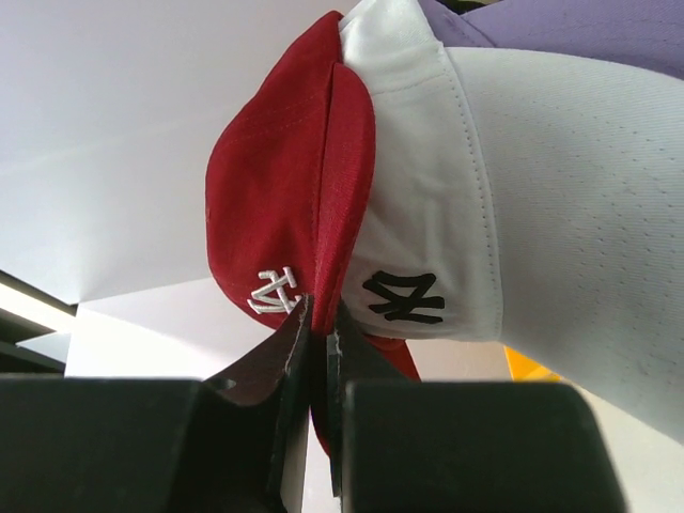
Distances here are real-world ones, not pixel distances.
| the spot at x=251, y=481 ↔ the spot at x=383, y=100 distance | 0.146 m |
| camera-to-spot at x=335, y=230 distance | 0.131 m |
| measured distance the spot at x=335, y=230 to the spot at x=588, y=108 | 0.094 m |
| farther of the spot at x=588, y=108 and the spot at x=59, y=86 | the spot at x=59, y=86 |
